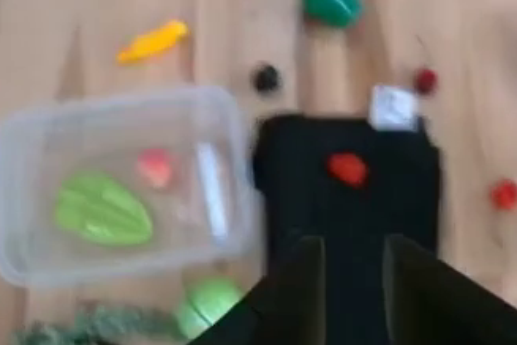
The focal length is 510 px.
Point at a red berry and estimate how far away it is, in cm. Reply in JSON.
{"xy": [347, 168], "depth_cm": 42.0}
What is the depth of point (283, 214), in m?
0.410
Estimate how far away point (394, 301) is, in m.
0.094
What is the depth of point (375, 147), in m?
0.437
